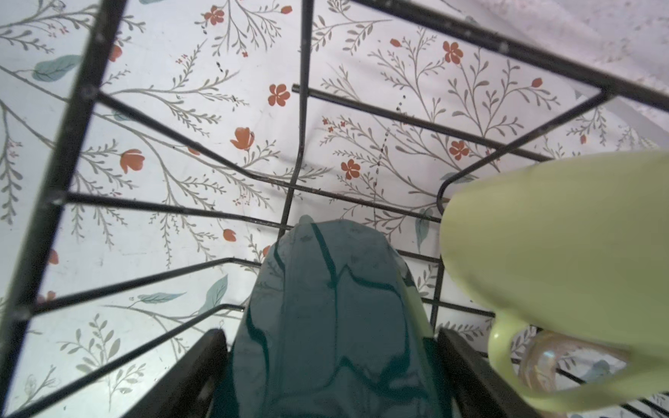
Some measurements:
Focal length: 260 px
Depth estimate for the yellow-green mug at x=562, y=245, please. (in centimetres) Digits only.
9.7
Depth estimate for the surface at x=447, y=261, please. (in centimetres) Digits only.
16.2
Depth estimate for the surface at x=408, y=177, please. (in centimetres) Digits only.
19.7
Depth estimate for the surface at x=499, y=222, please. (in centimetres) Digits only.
12.4
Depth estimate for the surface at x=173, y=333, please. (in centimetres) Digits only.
17.1
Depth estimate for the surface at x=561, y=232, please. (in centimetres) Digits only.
9.8
